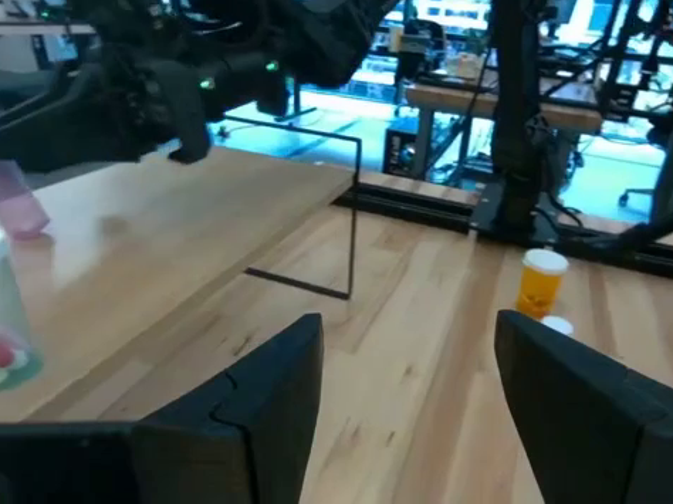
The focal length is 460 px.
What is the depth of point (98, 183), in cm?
37.5
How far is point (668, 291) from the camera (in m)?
0.590
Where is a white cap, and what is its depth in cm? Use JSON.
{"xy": [543, 260], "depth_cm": 49.7}
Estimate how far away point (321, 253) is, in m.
0.607
